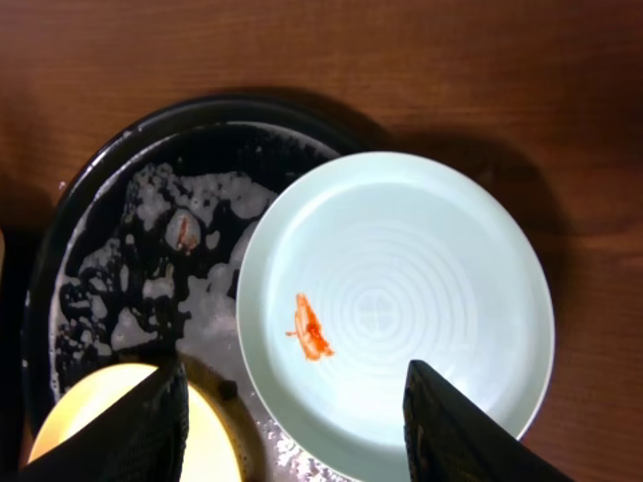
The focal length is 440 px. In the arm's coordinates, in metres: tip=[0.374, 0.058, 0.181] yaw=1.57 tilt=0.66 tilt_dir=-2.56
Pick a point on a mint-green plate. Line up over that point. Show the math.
Mint-green plate: pixel (402, 308)
Spot straight below the gripper: (408, 329)
Offset right in the image ≈ -0.003 m
Offset up in the image ≈ 0.012 m
Image right, in the arm's axes = (cos(yaw), sin(yaw)) = (cos(1.57), sin(1.57)) = (0.001, 1.000)
Image up, in the arm's axes = (-sin(yaw), cos(yaw)) = (-1.000, 0.001)
Move = offset right × image right + offset up × image up = -0.003 × (0.001, 1.000) + 0.012 × (-1.000, 0.001) = (-0.012, -0.003) m
Goal = tip + move = (0.374, 0.058) + (-0.012, -0.003) = (0.362, 0.055) m
Length of the move = √((-0.012)² + (-0.003)²) = 0.012 m
Lined up to begin with (within 0.02 m)? 0.012 < 0.02, so yes
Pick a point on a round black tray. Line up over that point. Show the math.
Round black tray: pixel (55, 269)
Spot straight below the gripper: (408, 329)
Offset right in the image ≈ -0.304 m
Offset up in the image ≈ 0.038 m
Image right, in the arm's axes = (cos(yaw), sin(yaw)) = (cos(1.57), sin(1.57)) = (0.001, 1.000)
Image up, in the arm's axes = (-sin(yaw), cos(yaw)) = (-1.000, 0.001)
Move = offset right × image right + offset up × image up = -0.304 × (0.001, 1.000) + 0.038 × (-1.000, 0.001) = (-0.038, -0.304) m
Goal = tip + move = (0.374, 0.058) + (-0.038, -0.304) = (0.336, -0.246) m
Length of the move = √((-0.038)² + (-0.304)²) = 0.306 m
Lined up to begin with (within 0.02 m)? 0.306 ≥ 0.02, so no
